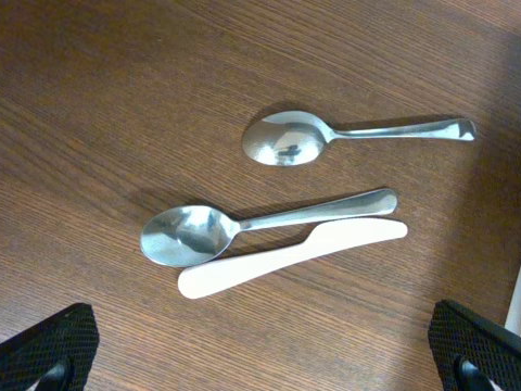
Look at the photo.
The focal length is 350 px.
the spoon @ x=189, y=234 lateral position vs fingertips:
2.1 in left.
fingers to the spoon @ x=189, y=234 forward along the approach axis:
5.3 in.
